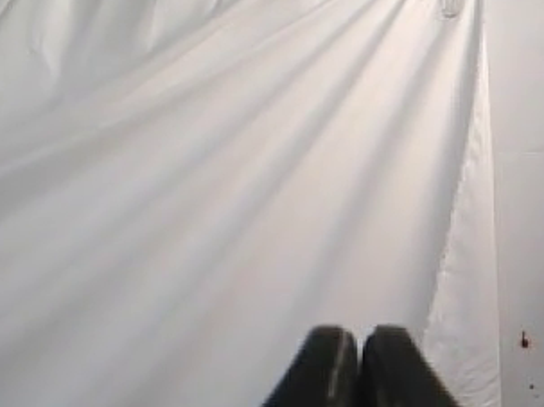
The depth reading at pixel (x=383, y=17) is 125 cm.
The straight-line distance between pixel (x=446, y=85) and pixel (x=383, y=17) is 14 cm.
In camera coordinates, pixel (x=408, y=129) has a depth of 122 cm.
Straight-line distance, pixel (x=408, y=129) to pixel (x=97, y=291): 49 cm.
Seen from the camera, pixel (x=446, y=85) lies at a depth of 122 cm.
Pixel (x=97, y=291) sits 125 cm from the camera.
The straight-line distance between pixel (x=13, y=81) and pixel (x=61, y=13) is 12 cm.
